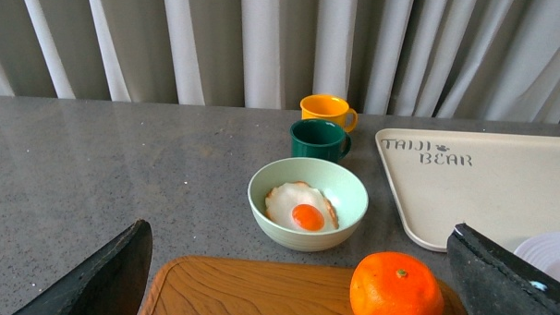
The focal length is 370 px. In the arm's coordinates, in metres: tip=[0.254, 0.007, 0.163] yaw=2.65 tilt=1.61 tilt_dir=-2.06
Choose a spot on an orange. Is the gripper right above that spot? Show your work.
Orange: pixel (395, 297)
Where the gripper would land: below the image
Gap right in the image: about 0.095 m
Gap up in the image: about 0.113 m
Image right, in the arm's axes = (cos(yaw), sin(yaw)) = (cos(2.65), sin(2.65)) = (-0.882, 0.472)
Image up, in the arm's axes = (-sin(yaw), cos(yaw)) = (-0.472, -0.882)
Move = gap right * image right + gap up * image up = 0.095 * (-0.882, 0.472) + 0.113 * (-0.472, -0.882) = (-0.137, -0.055) m
New position = tip + move = (0.254, 0.007) + (-0.137, -0.055) = (0.117, -0.048) m
Length of the move = sqrt((-0.137)^2 + (-0.055)^2) = 0.148 m
Lined up (within 0.02 m)? 0.148 >= 0.02, so no
